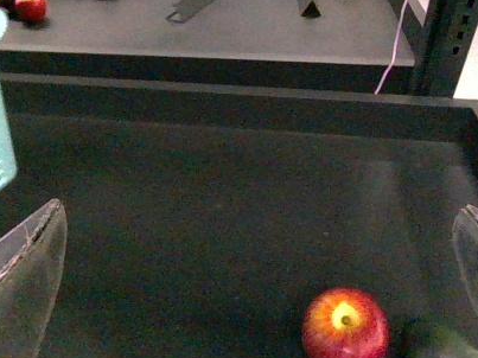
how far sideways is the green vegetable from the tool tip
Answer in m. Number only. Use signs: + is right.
0.194

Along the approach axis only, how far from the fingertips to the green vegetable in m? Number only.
0.187

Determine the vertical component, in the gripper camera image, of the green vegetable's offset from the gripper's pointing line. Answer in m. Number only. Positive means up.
-0.341

